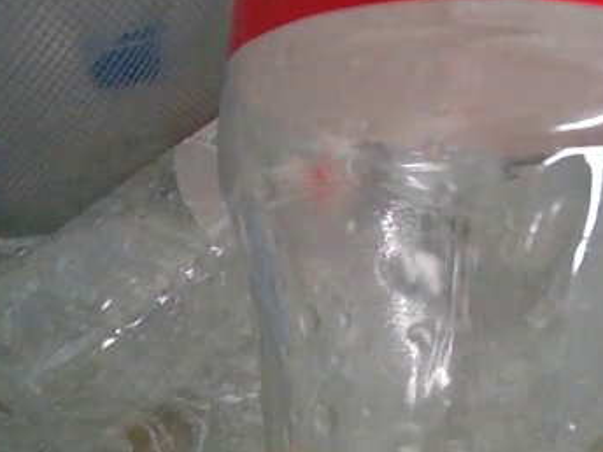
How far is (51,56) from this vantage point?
0.767 ft

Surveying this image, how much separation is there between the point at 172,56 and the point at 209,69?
0.029 meters

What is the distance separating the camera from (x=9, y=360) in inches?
11.12

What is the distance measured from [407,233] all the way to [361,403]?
16 millimetres

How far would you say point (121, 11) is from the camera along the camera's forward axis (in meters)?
0.230

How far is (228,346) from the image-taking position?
0.968 ft

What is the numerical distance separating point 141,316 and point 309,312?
0.791 ft

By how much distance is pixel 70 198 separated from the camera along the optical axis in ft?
1.027

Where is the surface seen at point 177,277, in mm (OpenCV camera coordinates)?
(-53, 23, 311)

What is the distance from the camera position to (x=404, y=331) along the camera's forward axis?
0.063m

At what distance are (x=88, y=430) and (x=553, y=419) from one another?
241 mm

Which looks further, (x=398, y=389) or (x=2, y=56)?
(x=2, y=56)

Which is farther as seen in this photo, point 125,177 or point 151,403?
point 125,177

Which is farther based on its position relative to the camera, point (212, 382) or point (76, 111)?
point (212, 382)

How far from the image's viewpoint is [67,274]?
1.005ft

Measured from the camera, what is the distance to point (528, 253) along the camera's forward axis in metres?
0.061

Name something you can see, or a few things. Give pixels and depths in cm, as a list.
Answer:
- bottle [488, 249]: 6.2 cm

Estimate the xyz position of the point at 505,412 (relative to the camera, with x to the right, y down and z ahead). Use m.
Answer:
(0.018, 0.017, 0.059)
